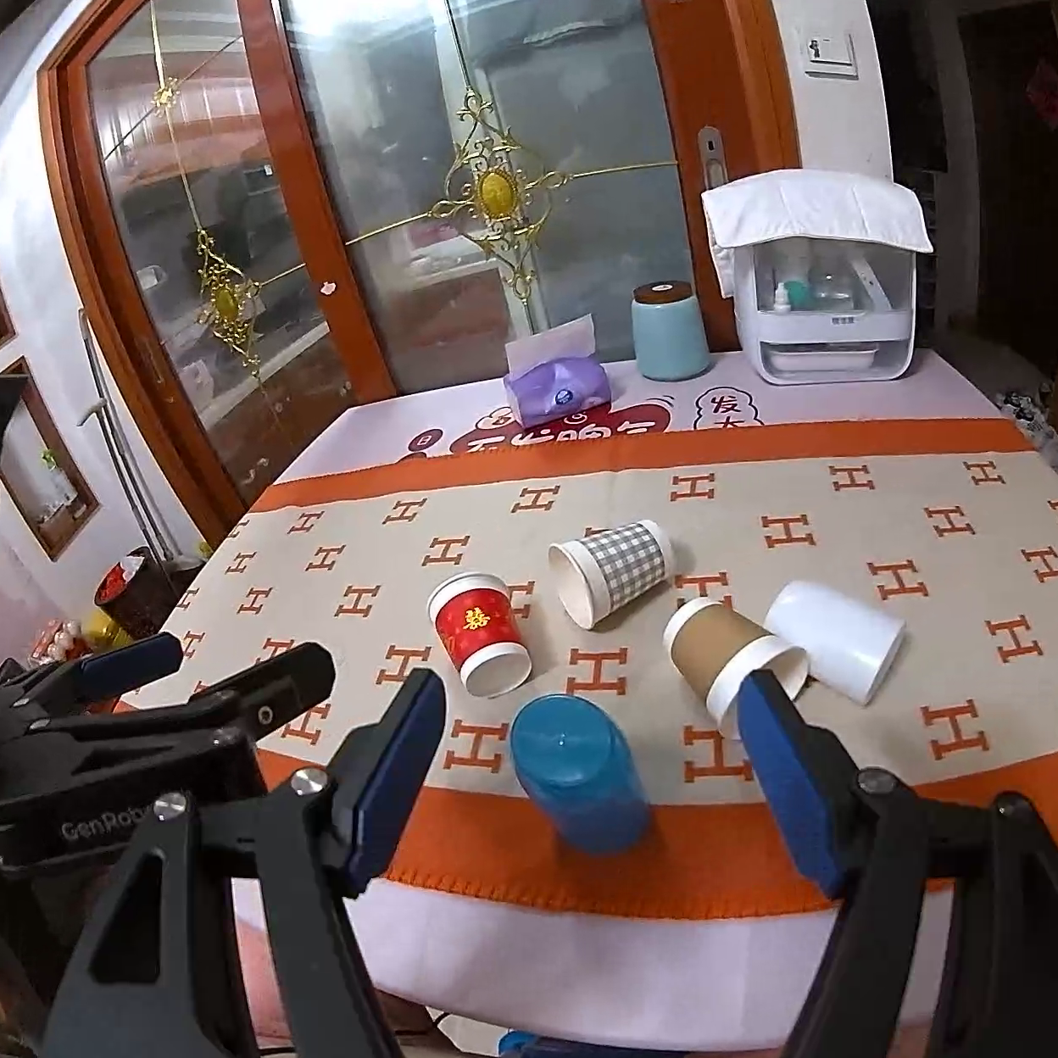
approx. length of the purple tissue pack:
14 centimetres
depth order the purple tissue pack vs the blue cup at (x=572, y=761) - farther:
The purple tissue pack
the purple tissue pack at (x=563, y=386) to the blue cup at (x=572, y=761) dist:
56 centimetres
